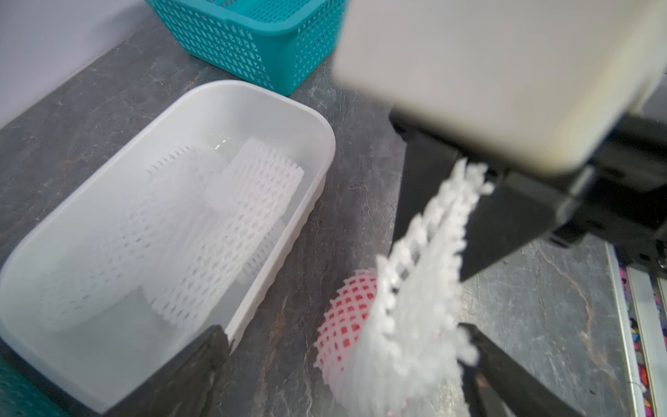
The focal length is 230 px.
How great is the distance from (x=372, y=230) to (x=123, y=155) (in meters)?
0.235

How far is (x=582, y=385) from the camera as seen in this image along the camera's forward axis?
0.648 feet

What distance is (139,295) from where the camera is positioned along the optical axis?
0.678ft

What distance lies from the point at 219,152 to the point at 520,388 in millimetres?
301

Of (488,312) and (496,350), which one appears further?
(488,312)

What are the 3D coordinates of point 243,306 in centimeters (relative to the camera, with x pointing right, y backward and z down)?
(-6.0, -15.1, 6.1)

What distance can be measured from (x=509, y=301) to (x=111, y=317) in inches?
14.10

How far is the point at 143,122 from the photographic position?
0.299 metres

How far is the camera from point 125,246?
0.674 feet

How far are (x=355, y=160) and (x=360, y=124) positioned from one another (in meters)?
0.058

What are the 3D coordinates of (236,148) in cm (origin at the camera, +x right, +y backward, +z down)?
(-12.0, -28.0, -6.4)

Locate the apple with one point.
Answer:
[348, 307]

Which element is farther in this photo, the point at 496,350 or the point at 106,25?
the point at 106,25

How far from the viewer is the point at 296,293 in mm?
219

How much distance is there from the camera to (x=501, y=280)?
23.4 cm

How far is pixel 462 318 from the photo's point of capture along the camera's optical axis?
0.708 ft

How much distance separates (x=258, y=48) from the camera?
25.8 cm

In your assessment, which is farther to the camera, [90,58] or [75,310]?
[90,58]
